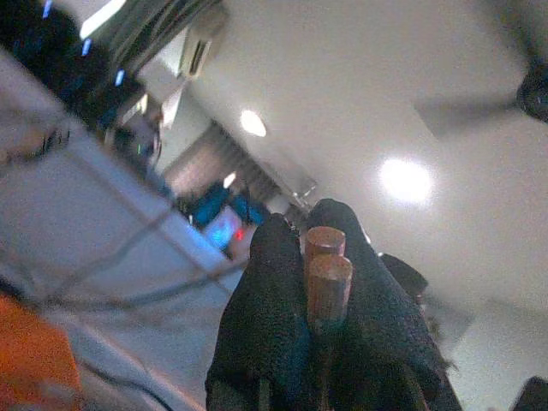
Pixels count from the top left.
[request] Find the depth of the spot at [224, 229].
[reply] Close to 55.3 cm.
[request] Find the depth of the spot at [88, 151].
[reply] Close to 43.3 cm.
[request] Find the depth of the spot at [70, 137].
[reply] Close to 42.3 cm.
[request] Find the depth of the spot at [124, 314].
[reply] Close to 47.6 cm.
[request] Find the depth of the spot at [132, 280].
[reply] Close to 46.8 cm.
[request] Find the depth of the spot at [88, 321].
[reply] Close to 46.3 cm.
